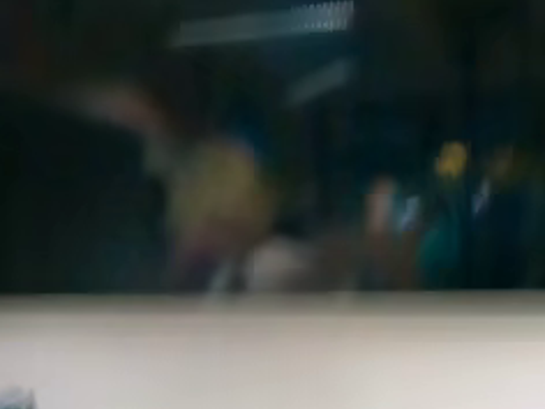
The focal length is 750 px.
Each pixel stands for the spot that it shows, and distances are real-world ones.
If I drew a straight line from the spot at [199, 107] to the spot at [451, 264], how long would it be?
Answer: Around 35.8 cm.
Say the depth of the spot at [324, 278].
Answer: Around 84.0 cm.
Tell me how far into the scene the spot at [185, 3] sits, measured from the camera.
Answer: Around 93.5 cm.
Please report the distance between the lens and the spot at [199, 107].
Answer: Around 92.2 cm.
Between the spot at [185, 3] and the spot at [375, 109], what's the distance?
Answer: Around 28.2 cm.
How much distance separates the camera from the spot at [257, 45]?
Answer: Around 89.2 cm.
